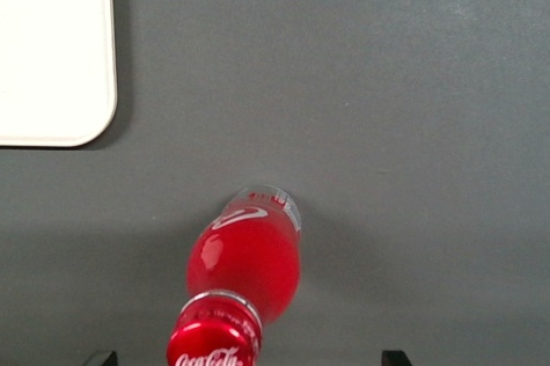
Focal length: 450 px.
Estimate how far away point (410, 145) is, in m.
0.29
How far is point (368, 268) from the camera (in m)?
0.31
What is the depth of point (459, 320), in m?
0.32
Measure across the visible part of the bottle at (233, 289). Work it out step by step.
Real size ≈ 4.5 cm
Opposite edges: (187, 266), (282, 313)
Size in pixels = √((282 − 187)² + (313 − 266)²) = 106 px
